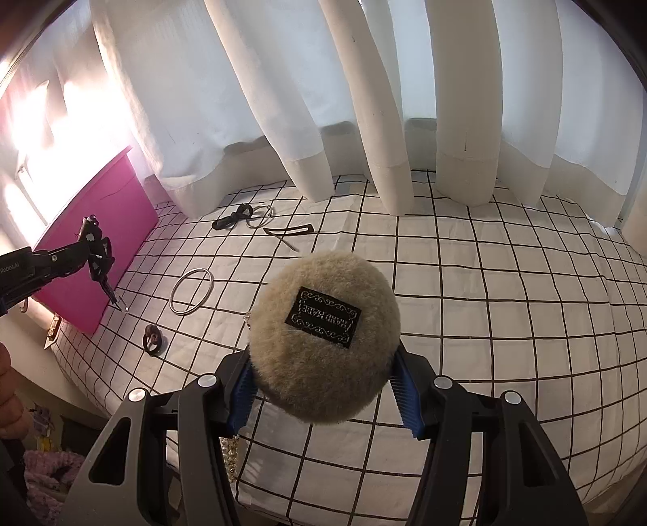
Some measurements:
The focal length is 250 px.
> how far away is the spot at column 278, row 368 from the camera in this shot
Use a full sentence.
Relative to the camera, the spot at column 278, row 368 sits at a depth of 3.3 inches.
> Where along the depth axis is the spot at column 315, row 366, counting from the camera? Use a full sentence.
The camera's distance to the spot at column 315, row 366 comes out to 3.3 inches.
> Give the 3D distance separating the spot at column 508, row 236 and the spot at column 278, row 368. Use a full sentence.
The vector from the spot at column 508, row 236 to the spot at column 278, row 368 has a length of 11.4 inches.
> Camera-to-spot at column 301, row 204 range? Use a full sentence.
The depth of the spot at column 301, row 204 is 13.6 inches.
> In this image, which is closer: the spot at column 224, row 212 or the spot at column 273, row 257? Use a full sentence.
Between the spot at column 273, row 257 and the spot at column 224, row 212, the nearer to the camera turns out to be the spot at column 273, row 257.
